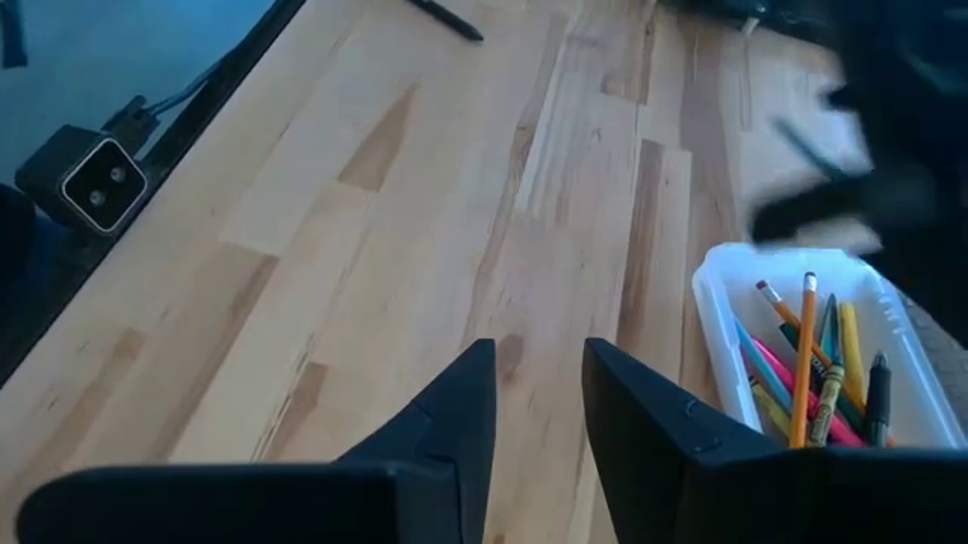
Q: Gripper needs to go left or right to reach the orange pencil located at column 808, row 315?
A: right
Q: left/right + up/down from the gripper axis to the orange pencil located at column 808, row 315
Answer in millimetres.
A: 194 millimetres to the right, 81 millimetres down
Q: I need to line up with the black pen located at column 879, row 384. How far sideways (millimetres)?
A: 232 millimetres to the right
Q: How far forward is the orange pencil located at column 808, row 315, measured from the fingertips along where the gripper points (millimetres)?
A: 191 millimetres
